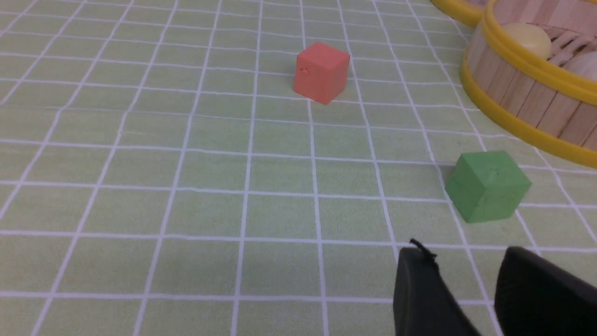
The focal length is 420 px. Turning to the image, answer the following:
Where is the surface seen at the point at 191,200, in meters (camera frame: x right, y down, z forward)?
(-0.074, 0.019, 0.283)

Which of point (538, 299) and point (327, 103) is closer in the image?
point (538, 299)

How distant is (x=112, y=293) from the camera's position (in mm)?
231

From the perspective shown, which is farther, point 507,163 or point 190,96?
point 190,96

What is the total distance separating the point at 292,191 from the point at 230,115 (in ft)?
0.318

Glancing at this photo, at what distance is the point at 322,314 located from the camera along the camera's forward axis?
0.236 metres

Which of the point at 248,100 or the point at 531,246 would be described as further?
the point at 248,100

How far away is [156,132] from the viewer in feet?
1.074

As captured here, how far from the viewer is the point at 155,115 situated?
341mm

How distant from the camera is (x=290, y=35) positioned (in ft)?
1.527

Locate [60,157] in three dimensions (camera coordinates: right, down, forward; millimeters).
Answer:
(-169, -11, 297)

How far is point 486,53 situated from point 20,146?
15.17 inches

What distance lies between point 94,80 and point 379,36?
306 mm

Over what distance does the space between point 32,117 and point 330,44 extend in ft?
0.958

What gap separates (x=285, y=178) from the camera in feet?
1.008

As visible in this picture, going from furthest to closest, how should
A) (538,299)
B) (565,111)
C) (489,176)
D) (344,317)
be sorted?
(565,111), (489,176), (344,317), (538,299)

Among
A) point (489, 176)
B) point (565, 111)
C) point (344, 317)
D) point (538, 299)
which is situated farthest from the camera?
point (565, 111)

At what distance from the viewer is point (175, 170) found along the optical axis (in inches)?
11.83

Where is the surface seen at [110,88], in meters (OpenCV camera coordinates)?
(-0.164, -0.072, 0.362)

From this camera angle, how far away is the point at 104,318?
22.0 centimetres

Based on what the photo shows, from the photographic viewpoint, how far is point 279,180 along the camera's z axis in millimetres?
304

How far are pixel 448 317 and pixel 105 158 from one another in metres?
0.280

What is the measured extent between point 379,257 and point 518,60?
211mm
